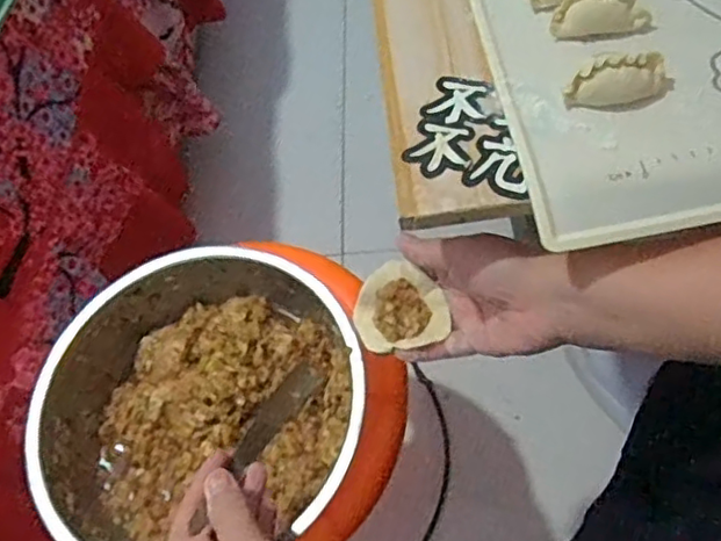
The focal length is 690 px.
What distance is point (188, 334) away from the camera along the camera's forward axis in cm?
56.1

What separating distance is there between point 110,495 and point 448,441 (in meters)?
0.421

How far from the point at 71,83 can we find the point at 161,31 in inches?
10.17

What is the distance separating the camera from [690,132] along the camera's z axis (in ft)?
1.201

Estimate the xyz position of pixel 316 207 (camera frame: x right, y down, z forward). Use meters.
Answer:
(-0.068, -0.104, 1.107)

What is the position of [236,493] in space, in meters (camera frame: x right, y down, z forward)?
(-0.070, 0.125, 0.417)

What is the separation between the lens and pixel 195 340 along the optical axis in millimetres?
563

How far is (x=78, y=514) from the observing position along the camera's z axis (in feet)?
1.651

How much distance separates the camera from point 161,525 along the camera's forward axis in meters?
0.523

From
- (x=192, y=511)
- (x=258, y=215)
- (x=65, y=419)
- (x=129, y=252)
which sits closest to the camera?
(x=192, y=511)

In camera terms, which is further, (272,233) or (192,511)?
(272,233)

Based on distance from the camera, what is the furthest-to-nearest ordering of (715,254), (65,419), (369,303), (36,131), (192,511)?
(36,131) → (65,419) → (369,303) → (192,511) → (715,254)

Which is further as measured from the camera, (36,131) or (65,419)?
(36,131)

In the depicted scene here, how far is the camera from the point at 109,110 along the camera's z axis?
792 millimetres

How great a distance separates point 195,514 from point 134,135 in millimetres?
553

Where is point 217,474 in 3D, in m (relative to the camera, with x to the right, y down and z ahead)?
(-0.082, 0.117, 0.427)

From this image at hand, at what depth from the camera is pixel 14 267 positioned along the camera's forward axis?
0.625m

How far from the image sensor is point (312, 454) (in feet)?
1.788

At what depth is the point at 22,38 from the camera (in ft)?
2.110

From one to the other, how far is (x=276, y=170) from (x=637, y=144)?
0.785 m

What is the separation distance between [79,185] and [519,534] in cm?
61.5

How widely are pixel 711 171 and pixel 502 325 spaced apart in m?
0.148

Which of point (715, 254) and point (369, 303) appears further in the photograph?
point (369, 303)
